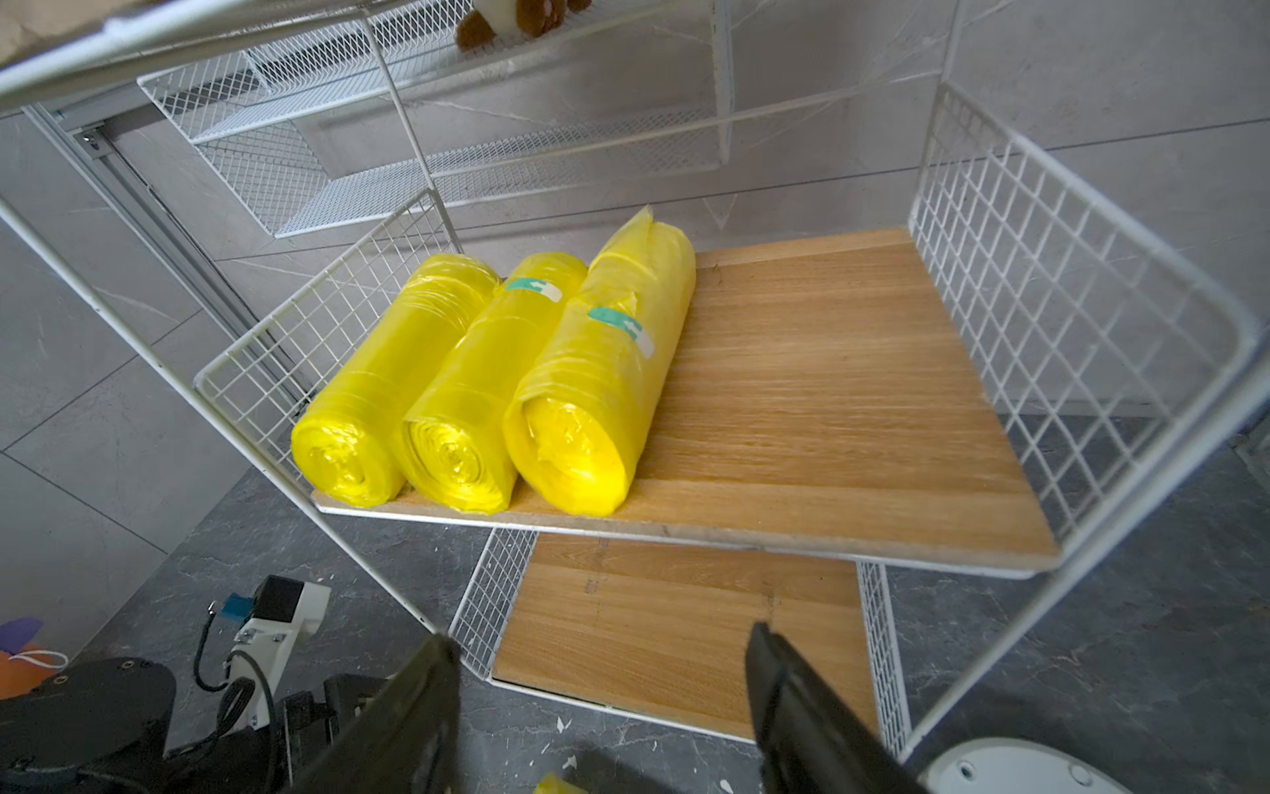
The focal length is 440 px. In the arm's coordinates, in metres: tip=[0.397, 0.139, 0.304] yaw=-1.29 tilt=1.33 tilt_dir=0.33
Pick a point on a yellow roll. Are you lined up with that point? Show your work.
Yellow roll: at (341, 437)
Going straight down, the gripper lands at: (644, 715)
Offset right in the picture: about -0.108 m
Offset up in the picture: about 0.081 m
Picture right, in the arm's axes = (cos(yaw), sin(yaw)) = (cos(-1.29), sin(-1.29)) = (0.277, -0.961)
Picture up, in the arm's axes = (-sin(yaw), cos(yaw)) = (0.961, 0.277)
Move = offset right * picture right + offset up * picture up = -0.108 * (0.277, -0.961) + 0.081 * (0.961, 0.277) = (0.048, 0.126) m
Target = tip + move = (0.397, 0.139) + (0.048, 0.126) = (0.445, 0.265) m
Length of the move = sqrt(0.048^2 + 0.126^2) = 0.135 m
Lined up (within 0.02 m)? 0.135 >= 0.02, so no
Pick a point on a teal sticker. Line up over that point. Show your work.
Teal sticker: at (606, 315)
Going straight down, the gripper lands at: (644, 715)
Offset right in the picture: about -0.002 m
Offset up in the picture: about 0.110 m
Picture right, in the arm's axes = (cos(yaw), sin(yaw)) = (cos(-1.29), sin(-1.29)) = (0.277, -0.961)
Picture up, in the arm's axes = (-sin(yaw), cos(yaw)) = (0.961, 0.277)
Move = offset right * picture right + offset up * picture up = -0.002 * (0.277, -0.961) + 0.110 * (0.961, 0.277) = (0.105, 0.032) m
Target = tip + move = (0.397, 0.139) + (0.105, 0.032) = (0.502, 0.171) m
Length of the move = sqrt(0.105^2 + 0.032^2) = 0.110 m
Lined up already (within 0.02 m)? 0.110 >= 0.02, so no
